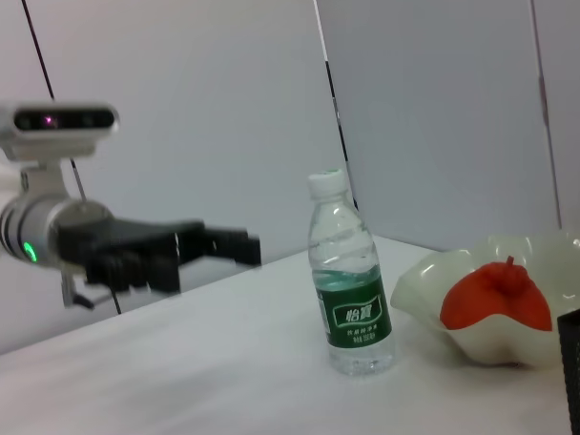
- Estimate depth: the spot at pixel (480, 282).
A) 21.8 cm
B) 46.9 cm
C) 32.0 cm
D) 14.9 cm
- B
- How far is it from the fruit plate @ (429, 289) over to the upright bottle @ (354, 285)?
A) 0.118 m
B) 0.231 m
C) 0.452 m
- A
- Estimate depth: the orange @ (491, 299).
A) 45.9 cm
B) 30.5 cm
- A
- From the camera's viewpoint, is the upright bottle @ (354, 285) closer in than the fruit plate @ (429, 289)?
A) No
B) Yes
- B
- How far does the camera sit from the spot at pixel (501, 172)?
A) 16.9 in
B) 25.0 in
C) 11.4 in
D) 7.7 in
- B
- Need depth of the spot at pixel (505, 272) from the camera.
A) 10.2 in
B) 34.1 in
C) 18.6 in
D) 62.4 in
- C
